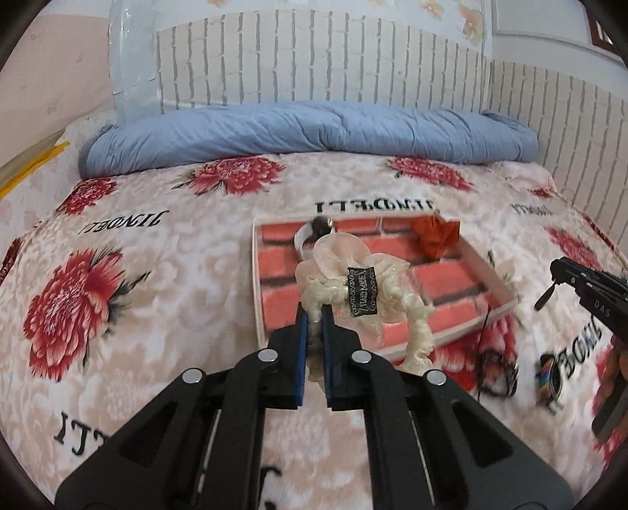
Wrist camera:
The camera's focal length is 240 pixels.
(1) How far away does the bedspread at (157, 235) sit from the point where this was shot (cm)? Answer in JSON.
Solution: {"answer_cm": 37.0}
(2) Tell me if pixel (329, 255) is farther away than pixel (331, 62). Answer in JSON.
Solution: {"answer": false}
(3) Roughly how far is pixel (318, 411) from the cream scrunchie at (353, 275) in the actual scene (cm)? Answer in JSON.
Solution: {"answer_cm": 13.8}
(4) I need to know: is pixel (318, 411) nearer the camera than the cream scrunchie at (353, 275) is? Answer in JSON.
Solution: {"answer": false}
